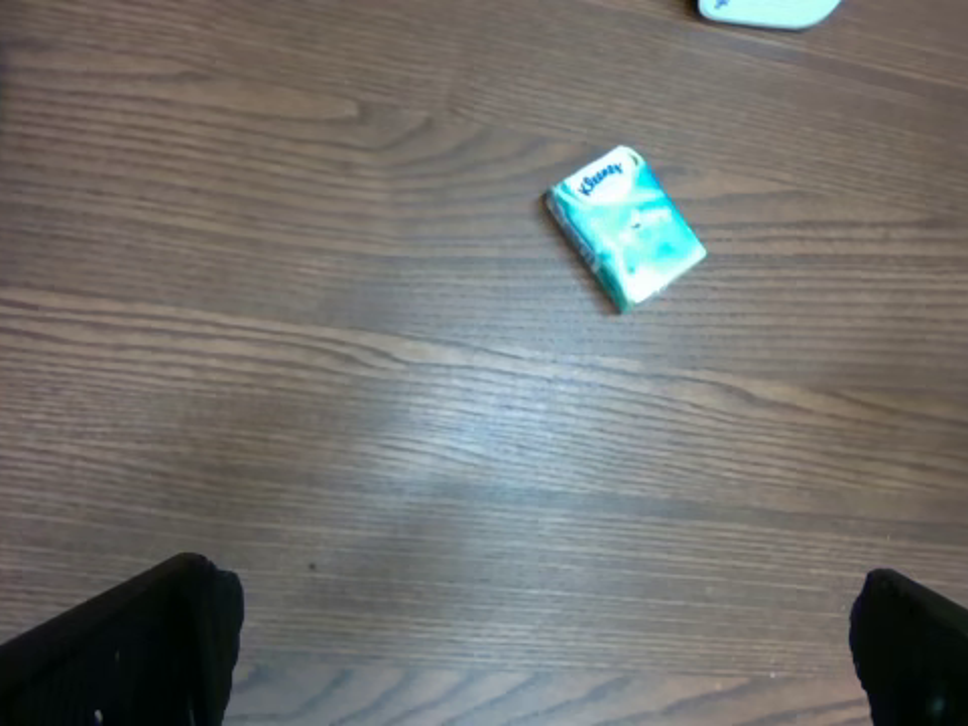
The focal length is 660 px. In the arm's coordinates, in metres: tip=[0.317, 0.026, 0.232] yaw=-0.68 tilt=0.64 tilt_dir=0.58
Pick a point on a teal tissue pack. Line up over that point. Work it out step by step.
Teal tissue pack: pixel (628, 228)
Going straight down, the gripper lands at: (431, 501)
Error right in the picture: about 0.093 m
Error up in the picture: about 0.139 m
Picture right, in the arm's axes = (cos(yaw), sin(yaw)) = (cos(-0.68), sin(-0.68)) = (0.778, -0.629)
Picture up, in the arm's axes = (-sin(yaw), cos(yaw)) = (0.629, 0.778)
Move = error right * picture right + error up * picture up = 0.093 * (0.778, -0.629) + 0.139 * (0.629, 0.778) = (0.160, 0.050) m
Target = tip + move = (0.317, 0.026) + (0.160, 0.050) = (0.477, 0.076) m
Length of the move = sqrt(0.160^2 + 0.050^2) = 0.168 m
Lined up before the move (within 0.02 m)? 0.168 >= 0.02, so no
